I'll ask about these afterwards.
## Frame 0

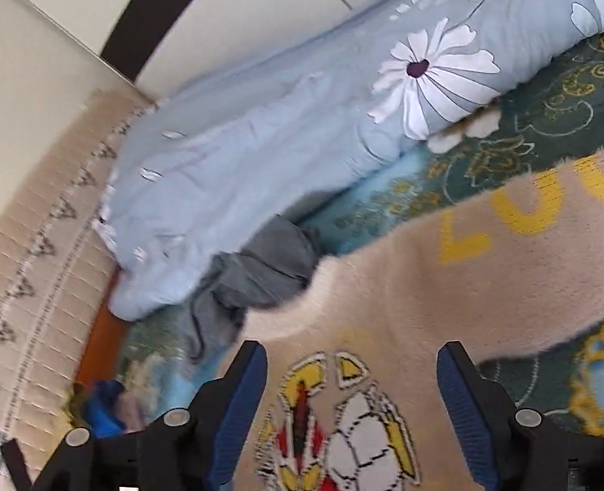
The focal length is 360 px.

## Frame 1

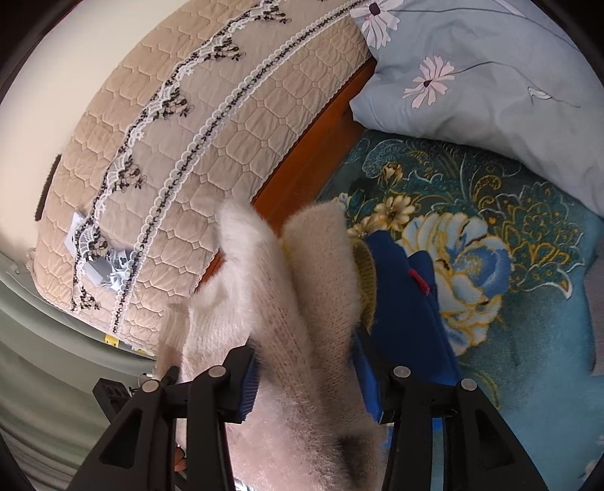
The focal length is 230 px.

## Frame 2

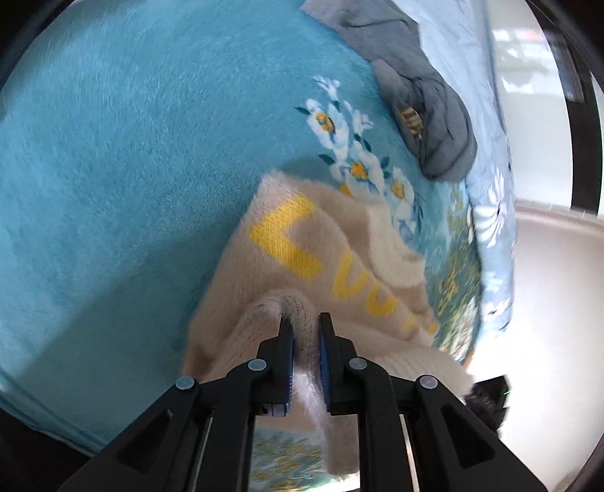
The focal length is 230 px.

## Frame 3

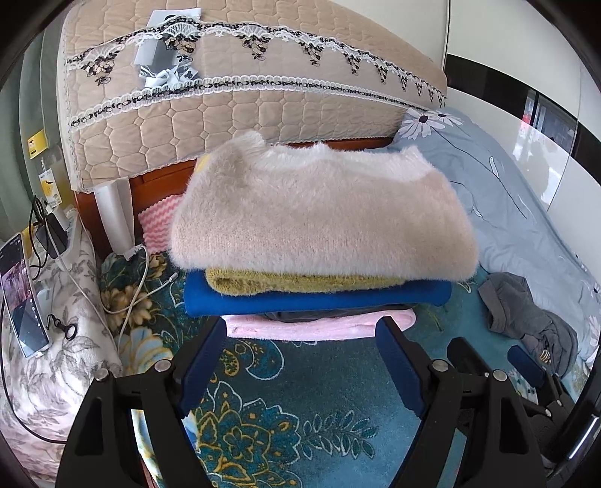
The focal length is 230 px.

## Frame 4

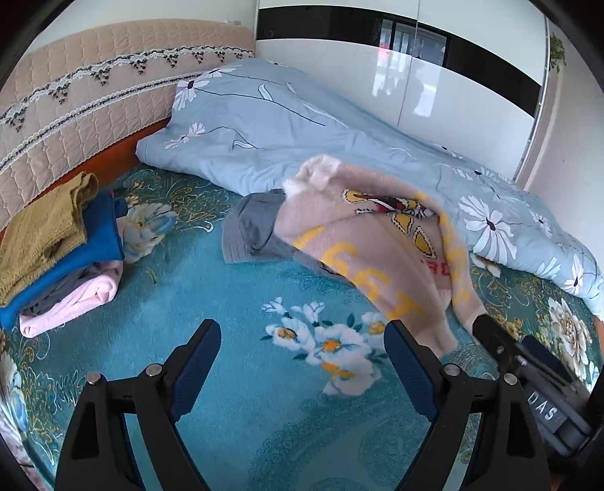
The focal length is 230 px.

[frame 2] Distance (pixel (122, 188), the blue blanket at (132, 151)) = 1.1 inches
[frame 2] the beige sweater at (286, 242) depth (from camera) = 5.7 inches
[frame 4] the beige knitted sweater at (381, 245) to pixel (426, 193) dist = 12.0 inches
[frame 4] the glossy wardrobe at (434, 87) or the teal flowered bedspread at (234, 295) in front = the teal flowered bedspread
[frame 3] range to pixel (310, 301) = 9.5 inches
